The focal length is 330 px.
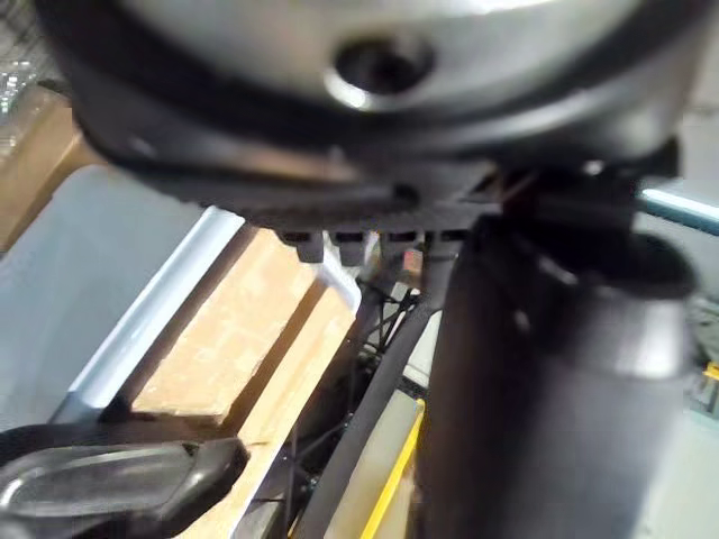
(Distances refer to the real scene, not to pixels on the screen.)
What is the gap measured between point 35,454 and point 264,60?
0.320 meters

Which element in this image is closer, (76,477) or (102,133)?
(102,133)

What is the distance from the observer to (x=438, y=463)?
0.063 meters

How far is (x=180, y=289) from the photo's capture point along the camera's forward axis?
12.16 inches

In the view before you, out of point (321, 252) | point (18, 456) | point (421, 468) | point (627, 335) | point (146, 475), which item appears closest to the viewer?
point (627, 335)

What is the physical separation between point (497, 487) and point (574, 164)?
0.051m

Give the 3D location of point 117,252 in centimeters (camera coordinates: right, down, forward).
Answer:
(-26.9, -3.8, 35.0)

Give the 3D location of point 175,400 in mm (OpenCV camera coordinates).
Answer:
(-210, 116, 353)

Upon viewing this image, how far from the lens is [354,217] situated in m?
0.072

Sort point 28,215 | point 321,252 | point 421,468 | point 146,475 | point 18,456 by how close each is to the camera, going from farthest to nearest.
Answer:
point 28,215 > point 146,475 > point 18,456 > point 321,252 > point 421,468

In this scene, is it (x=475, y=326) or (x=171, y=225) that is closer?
(x=475, y=326)

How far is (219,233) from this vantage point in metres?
0.313

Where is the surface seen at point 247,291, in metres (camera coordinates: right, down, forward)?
(-0.141, 0.003, 0.368)

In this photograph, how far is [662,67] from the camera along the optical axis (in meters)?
0.043

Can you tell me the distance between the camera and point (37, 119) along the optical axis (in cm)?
47.9

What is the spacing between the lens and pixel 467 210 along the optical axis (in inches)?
2.52

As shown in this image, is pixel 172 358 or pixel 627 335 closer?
pixel 627 335

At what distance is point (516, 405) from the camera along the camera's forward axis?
49 millimetres

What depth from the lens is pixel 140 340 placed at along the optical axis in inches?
11.98

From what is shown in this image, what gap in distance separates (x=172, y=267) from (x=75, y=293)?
143mm

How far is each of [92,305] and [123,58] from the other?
384 mm

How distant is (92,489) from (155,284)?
0.172 m

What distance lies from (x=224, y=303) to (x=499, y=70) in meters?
0.351
